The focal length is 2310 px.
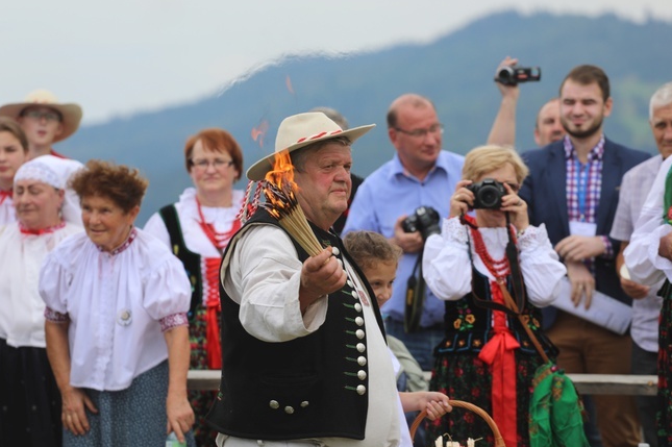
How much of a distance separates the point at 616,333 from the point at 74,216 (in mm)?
3188

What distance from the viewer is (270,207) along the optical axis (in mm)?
7692

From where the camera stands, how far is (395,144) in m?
14.7

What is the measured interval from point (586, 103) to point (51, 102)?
4.17 metres

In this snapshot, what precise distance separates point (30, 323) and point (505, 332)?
2803 mm

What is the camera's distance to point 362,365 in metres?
7.75

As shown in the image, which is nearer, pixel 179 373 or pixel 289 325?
pixel 289 325

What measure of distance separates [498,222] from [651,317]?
148 centimetres

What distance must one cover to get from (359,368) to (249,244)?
592mm

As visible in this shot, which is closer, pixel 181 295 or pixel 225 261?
pixel 225 261

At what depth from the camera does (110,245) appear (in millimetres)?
11448

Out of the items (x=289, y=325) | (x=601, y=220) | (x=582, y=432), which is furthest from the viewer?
(x=601, y=220)

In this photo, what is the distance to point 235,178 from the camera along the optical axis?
14.6 metres

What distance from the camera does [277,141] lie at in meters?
8.01

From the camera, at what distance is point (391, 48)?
39.6 feet

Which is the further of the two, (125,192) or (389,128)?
(389,128)

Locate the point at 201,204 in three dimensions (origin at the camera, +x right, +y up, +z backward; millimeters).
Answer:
(-834, 116, -14330)

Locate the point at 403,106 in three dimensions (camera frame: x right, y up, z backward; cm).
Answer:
(42, 73, -1442)

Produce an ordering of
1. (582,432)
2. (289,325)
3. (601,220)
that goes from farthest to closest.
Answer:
(601,220), (582,432), (289,325)

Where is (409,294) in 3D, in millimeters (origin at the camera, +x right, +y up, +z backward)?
(425, -407, -13273)

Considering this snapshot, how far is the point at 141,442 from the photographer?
1128 cm

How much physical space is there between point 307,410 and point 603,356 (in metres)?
5.96

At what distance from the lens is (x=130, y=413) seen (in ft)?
37.2
